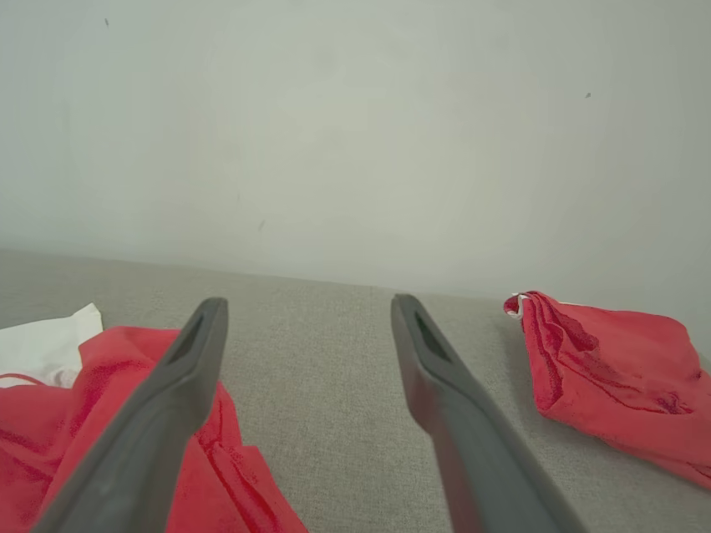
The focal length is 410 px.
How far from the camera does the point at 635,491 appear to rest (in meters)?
0.25

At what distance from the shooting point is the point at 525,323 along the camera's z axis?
32.7 cm

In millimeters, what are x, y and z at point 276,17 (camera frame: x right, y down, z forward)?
(-90, -285, 477)

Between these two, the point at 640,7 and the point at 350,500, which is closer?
the point at 350,500

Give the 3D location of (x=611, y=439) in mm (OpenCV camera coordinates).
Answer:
(163, 110, 259)

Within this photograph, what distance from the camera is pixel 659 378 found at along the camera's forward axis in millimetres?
290

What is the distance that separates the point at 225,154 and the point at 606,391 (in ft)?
1.61

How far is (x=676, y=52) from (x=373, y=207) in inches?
14.86

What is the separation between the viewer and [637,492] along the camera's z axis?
250 millimetres

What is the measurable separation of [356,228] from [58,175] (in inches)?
17.18

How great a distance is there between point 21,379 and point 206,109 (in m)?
0.40

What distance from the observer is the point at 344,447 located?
250 mm

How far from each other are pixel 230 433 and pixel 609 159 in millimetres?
537

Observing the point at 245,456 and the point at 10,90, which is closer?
the point at 245,456

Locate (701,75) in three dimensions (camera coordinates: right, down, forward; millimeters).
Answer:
(390, -215, 485)

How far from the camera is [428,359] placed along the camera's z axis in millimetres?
90

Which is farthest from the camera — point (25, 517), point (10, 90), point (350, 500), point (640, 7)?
point (10, 90)

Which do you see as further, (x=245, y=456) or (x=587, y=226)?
(x=587, y=226)

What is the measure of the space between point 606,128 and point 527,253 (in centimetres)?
17.3

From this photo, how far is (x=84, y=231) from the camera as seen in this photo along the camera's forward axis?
1.954 feet

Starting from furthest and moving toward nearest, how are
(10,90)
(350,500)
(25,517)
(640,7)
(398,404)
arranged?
(10,90) > (640,7) > (398,404) > (350,500) > (25,517)

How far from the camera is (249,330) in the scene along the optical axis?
34.5 cm

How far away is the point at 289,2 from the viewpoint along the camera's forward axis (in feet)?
1.54
